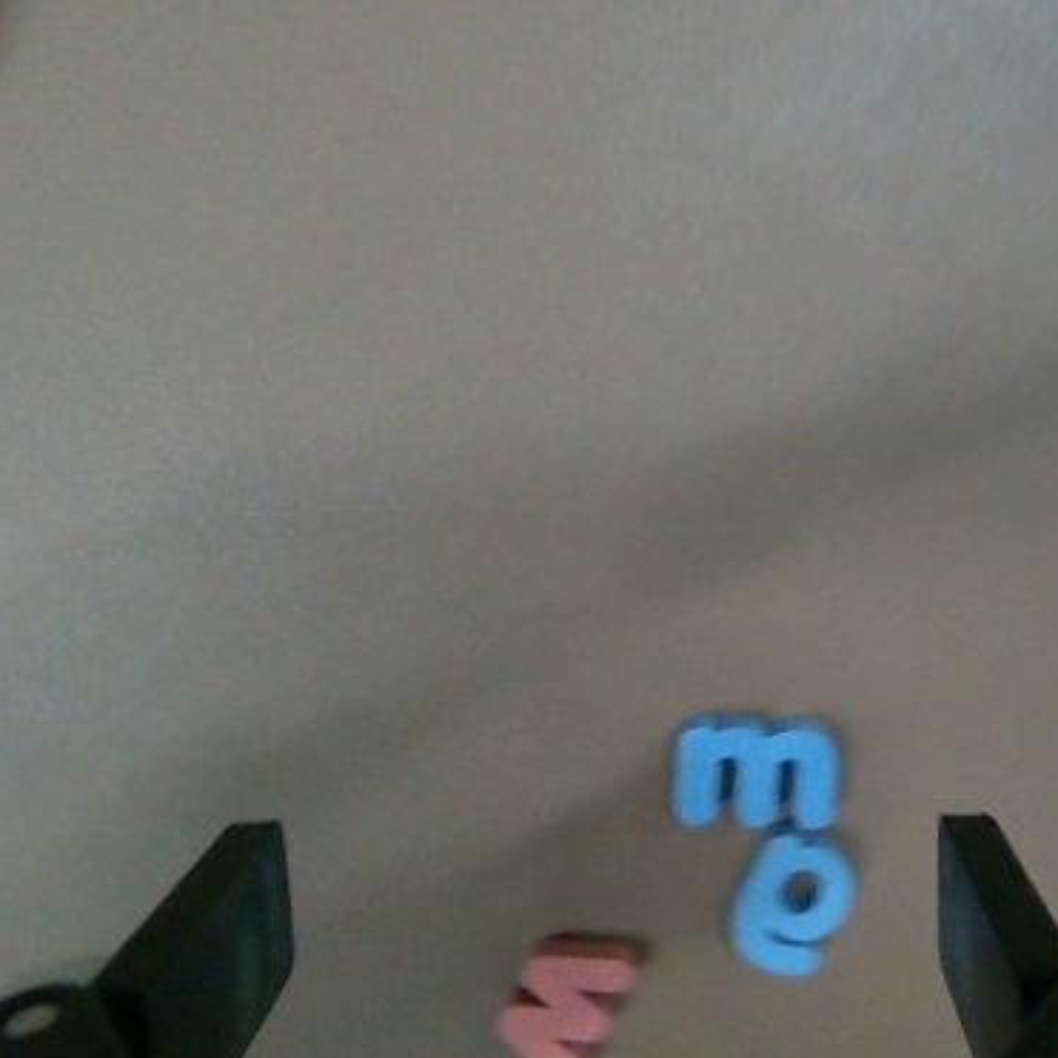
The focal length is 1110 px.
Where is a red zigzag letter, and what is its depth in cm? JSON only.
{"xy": [557, 1019], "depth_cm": 26.5}
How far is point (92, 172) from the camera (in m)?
0.246
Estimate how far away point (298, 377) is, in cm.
25.2
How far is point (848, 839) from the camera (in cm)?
26.8
